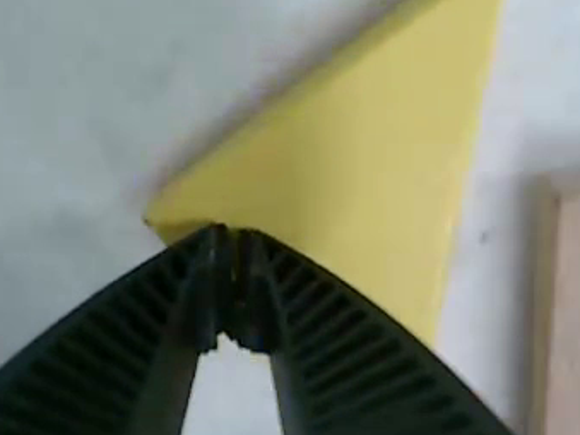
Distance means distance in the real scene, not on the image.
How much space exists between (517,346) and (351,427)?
2.62 inches

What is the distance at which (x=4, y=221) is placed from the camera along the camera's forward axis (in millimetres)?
138

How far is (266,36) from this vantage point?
4.78 inches

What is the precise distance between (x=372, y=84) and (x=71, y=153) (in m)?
0.05

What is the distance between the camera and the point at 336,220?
0.13m

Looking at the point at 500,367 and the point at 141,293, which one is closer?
the point at 141,293

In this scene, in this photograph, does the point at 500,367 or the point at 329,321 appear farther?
the point at 500,367

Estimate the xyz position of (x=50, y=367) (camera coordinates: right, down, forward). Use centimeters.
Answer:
(-3.0, 1.9, 9.8)

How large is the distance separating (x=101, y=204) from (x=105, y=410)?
51 mm

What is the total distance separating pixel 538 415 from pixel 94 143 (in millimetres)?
95

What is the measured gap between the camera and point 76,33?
0.12 m

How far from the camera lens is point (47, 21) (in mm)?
121

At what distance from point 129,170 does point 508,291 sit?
71 millimetres

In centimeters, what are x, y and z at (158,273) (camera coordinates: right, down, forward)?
(-2.0, 0.8, 11.7)

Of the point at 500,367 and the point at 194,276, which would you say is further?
the point at 500,367

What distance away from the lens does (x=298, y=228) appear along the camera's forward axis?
0.437 feet

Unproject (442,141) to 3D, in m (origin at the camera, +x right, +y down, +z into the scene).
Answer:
(0.025, -0.013, 0.127)

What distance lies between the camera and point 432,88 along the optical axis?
12.2cm

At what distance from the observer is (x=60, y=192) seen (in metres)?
0.14

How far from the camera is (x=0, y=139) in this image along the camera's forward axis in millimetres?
131

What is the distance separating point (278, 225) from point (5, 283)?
2.09 inches
